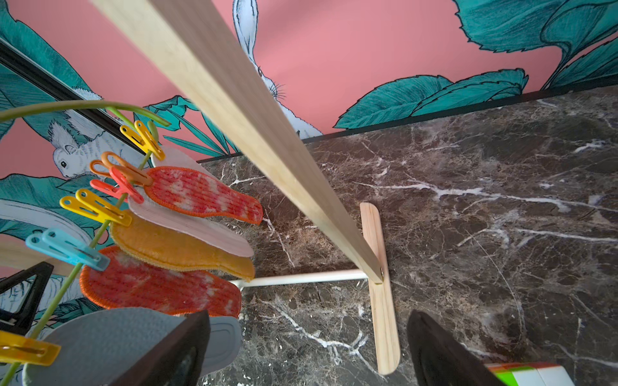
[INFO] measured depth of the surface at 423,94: 41.4 cm
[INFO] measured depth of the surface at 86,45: 46.6 cm
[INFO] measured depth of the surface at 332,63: 40.0 cm
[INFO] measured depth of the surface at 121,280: 23.0 cm
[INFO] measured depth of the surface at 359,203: 39.7 cm
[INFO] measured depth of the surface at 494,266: 27.5 cm
